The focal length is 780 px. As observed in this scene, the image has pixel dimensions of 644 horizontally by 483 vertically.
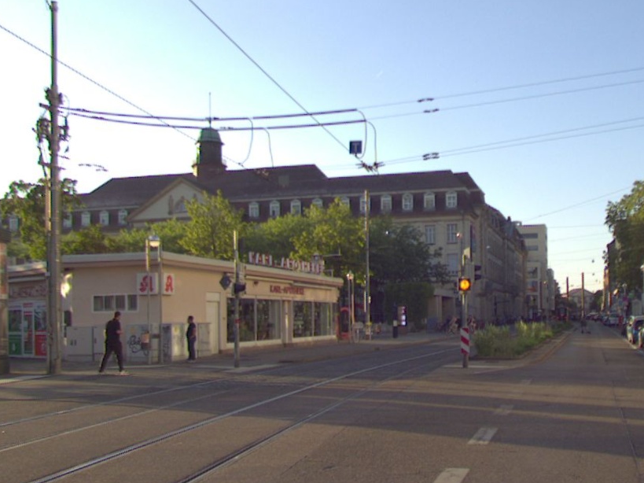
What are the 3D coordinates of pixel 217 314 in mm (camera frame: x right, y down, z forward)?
(-4539, 3153, 34929)

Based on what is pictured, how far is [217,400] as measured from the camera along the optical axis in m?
16.3

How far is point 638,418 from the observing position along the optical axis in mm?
11841

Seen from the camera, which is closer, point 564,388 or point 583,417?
point 583,417

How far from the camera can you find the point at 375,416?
499 inches

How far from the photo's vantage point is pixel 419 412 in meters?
12.9

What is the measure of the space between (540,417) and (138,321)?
2085cm

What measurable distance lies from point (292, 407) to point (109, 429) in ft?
12.2

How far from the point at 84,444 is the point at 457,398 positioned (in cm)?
805

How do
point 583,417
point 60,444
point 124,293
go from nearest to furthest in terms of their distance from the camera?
point 60,444
point 583,417
point 124,293

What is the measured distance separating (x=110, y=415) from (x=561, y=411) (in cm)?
774

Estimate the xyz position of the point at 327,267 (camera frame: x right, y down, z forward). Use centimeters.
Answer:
(49, 181, 5523)

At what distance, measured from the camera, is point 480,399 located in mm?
15508

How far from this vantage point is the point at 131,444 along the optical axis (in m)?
10.1

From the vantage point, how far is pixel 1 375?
2472 centimetres

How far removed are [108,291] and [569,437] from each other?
23.9 m

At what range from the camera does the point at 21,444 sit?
1038 cm

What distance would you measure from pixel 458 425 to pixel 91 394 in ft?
34.2

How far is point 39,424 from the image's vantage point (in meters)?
12.5

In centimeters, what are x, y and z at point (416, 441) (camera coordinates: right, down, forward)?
(120, 247, 975)

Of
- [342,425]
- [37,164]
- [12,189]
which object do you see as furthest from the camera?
[12,189]

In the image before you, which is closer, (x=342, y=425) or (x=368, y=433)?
(x=368, y=433)

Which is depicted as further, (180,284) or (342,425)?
(180,284)
